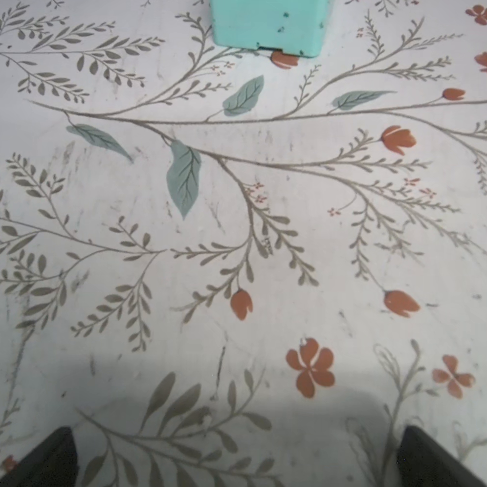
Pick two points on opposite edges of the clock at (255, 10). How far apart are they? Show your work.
Physical size ≈ 5.9 cm
Edge pixels: (211, 10), (330, 10)
Apparent size = 330 - 211 = 119 px
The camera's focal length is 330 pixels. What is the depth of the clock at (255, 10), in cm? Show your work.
Depth = focal length × physical size / apparent size = 330 × 5.9 / 119 = 16.4 cm
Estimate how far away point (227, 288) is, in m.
0.122
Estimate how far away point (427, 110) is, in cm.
15.6
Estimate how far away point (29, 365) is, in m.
0.113
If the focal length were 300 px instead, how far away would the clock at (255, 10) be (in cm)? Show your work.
Depth = focal length × physical size / apparent size = 300 × 5.9 / 119 = 14.9 cm
